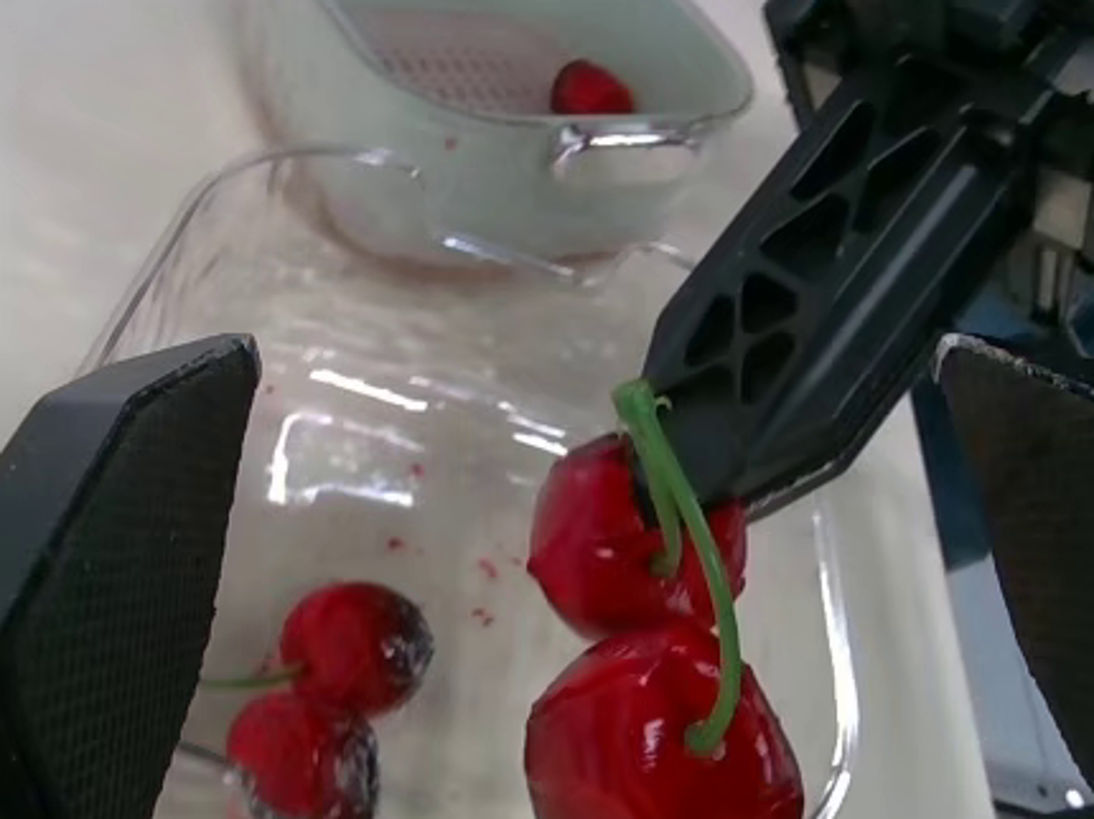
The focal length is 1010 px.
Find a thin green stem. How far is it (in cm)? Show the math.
Pixel: (634, 400)
Edge pixels: (634, 380), (678, 560)
Size in pixels = sqrt((678 - 634)^2 + (560 - 380)^2) = 185 px
True size ≈ 2.1 cm
Depth = focal length * true size / size in pixels = 1010 * 2.1 / 185 = 11.5 cm
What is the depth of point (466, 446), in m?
0.28
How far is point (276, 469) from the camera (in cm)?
25.8
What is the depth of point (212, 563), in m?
0.09
